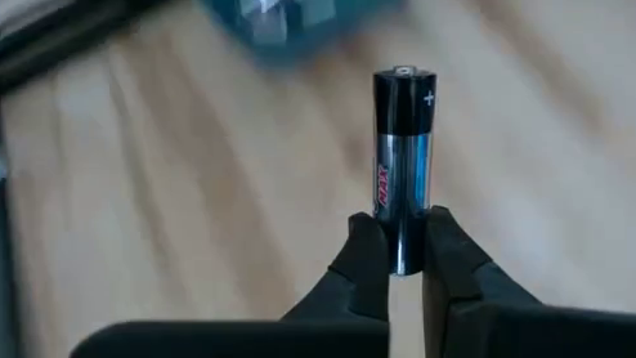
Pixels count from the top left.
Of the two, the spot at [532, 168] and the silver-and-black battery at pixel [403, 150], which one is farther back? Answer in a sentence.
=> Between the spot at [532, 168] and the silver-and-black battery at pixel [403, 150], the more distant from the lens is the spot at [532, 168].
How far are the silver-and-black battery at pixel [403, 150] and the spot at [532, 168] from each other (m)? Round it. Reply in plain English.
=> Straight-line distance, the silver-and-black battery at pixel [403, 150] to the spot at [532, 168]: 0.27 m.
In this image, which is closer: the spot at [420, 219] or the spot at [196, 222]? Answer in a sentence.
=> Between the spot at [420, 219] and the spot at [196, 222], the one more in the foreground is the spot at [420, 219].
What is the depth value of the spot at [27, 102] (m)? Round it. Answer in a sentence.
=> In this image, the depth of the spot at [27, 102] is roughly 0.49 m.
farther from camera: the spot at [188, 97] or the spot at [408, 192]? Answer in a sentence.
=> Out of the spot at [188, 97] and the spot at [408, 192], the one further from the camera is the spot at [188, 97].
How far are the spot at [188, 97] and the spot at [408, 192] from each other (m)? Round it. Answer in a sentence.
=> The real-world distance between the spot at [188, 97] and the spot at [408, 192] is approximately 0.38 m.
